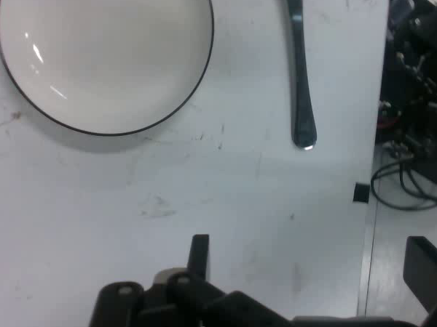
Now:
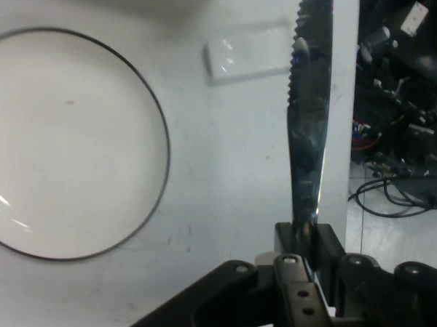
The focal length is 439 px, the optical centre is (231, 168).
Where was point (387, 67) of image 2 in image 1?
[409, 43]
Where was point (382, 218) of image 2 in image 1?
[395, 210]
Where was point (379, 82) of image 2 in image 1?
[402, 56]
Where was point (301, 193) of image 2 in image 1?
moved
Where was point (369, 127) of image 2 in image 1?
[389, 105]
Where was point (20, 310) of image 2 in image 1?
[53, 195]
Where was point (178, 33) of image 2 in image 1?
out of view
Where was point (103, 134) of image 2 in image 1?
[150, 24]
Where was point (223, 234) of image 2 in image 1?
[254, 134]
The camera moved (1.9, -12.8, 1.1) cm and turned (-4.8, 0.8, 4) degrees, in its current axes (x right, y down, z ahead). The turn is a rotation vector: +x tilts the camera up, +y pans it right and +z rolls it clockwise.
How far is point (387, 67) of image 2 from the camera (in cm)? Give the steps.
Match in image 1: (409, 43)
Lens distortion: small
Corrected for the turn = (409, 43) rotated by (4.8, -0.8, -4) degrees = (396, -9)
Shift in y = -9 - 67 = -76 px
Pixels from centre = -9 - 168 = -177 px
Depth = (focal length · move down - pixels from centre · move ahead) / shift = (439 · (-12.8) - (-177) · 1.1) / (-76) = (-5619.2 - (-194.7)) / (-76) = -5424.5 / (-76) = 71.4 cm
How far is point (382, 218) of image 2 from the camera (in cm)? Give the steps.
Match in image 1: (395, 210)
Lens distortion: small
Corrected for the turn = (395, 210) rotated by (4.8, -0.8, -4) degrees = (389, 162)
Shift in y = 162 - 218 = -56 px
Pixels from centre = 162 - 168 = -6 px
Depth = (focal length · move down - pixels from centre · move ahead) / shift = (439 · (-12.8) - (-6) · 1.1) / (-56) = (-5619.2 - (-6.6)) / (-56) = -5612.6 / (-56) = 100.2 cm
